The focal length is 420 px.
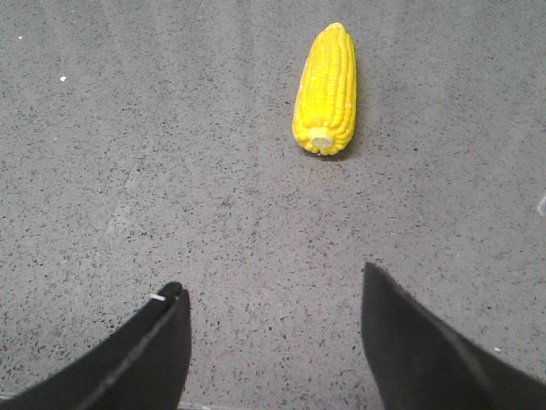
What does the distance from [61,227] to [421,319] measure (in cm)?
28.8

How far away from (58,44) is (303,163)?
1.048ft

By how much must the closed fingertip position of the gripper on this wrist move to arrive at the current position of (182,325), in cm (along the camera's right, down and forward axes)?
(-2.5, 0.0, -1.2)

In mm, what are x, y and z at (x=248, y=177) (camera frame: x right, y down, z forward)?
(-18, -14, 340)

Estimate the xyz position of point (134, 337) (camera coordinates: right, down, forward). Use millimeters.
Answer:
(-27, 28, 84)

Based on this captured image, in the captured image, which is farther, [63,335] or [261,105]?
[261,105]

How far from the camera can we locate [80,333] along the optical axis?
25.9cm

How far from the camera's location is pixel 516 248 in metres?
0.295

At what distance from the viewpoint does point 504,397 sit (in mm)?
61

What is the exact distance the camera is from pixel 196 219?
1.026ft

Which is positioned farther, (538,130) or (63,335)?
(538,130)

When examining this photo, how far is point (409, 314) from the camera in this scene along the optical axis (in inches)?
3.55

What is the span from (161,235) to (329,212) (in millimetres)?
125

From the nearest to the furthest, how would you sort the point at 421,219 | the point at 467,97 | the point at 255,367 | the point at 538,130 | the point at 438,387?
the point at 438,387 < the point at 255,367 < the point at 421,219 < the point at 538,130 < the point at 467,97

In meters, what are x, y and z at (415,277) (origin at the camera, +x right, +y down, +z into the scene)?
(0.097, 0.055, 0.281)

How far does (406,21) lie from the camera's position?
49.6 cm

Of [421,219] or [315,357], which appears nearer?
[315,357]

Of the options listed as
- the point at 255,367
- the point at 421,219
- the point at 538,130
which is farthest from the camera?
the point at 538,130

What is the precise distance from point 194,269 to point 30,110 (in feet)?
0.788

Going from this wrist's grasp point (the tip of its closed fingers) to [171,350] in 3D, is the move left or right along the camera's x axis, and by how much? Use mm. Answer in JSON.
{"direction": "left", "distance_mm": 26}

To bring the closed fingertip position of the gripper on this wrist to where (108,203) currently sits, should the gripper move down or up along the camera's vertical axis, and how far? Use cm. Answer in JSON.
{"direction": "up", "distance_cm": 2.5}

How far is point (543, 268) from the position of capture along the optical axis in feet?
0.932

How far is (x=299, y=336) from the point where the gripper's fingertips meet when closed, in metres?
0.150

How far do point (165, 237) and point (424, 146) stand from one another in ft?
0.745

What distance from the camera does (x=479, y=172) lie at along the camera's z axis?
1.119 ft

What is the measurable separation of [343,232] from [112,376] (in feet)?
0.809

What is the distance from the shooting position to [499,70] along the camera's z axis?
43.1 cm
